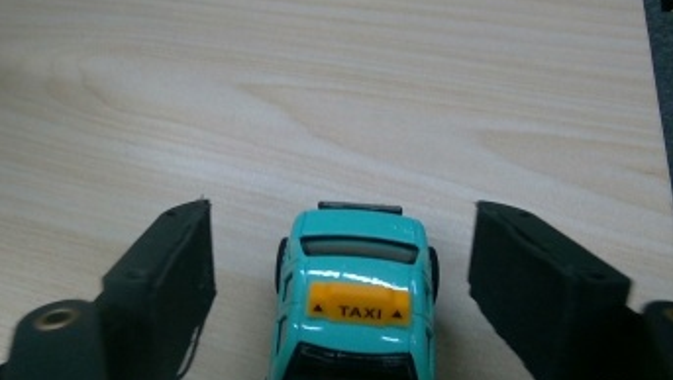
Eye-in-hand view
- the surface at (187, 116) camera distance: 155 millimeters
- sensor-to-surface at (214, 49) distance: 172 millimeters
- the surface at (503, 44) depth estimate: 172 millimeters
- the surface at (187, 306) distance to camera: 77 millimeters
